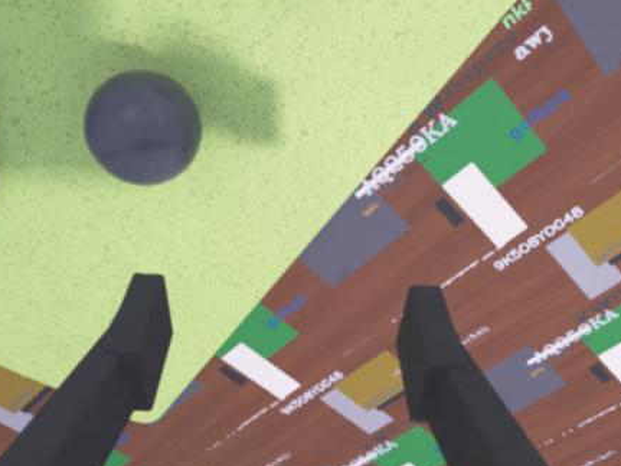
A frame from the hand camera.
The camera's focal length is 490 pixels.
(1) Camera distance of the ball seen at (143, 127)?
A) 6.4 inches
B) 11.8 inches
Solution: A
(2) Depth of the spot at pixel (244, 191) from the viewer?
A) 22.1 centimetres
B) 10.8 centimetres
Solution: A
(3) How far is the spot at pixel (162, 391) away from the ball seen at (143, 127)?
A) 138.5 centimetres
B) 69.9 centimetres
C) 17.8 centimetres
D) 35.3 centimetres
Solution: C
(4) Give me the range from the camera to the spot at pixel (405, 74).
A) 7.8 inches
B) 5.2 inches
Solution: A
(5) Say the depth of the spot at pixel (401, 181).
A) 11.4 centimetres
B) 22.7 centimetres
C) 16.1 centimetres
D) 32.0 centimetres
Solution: B
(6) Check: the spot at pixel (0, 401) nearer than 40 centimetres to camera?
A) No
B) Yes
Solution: B
